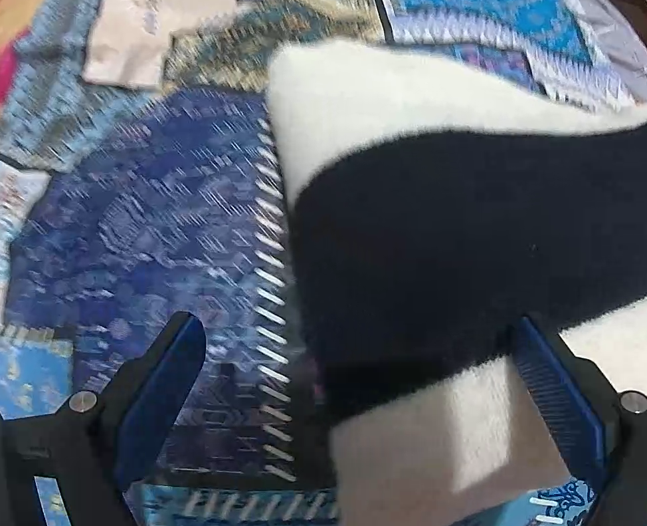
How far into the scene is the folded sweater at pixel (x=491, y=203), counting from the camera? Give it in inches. The range from the camera to the folded sweater at pixel (x=491, y=203) is 5.4 inches.
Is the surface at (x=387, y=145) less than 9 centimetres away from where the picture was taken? No.
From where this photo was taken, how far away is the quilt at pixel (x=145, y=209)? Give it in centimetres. The distance between the lens and the quilt at pixel (x=145, y=209) is 22.5 centimetres.
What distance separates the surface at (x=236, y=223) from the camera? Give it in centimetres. In this image, the depth of the surface at (x=236, y=223) is roughly 22.0 centimetres.
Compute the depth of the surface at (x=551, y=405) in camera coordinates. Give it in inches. Along the camera's viewing axis, the surface at (x=551, y=405) is 3.3 inches out.
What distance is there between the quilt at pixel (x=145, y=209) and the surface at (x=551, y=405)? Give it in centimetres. distance from the quilt at pixel (x=145, y=209) to the surface at (x=551, y=405) is roughly 22.2 centimetres
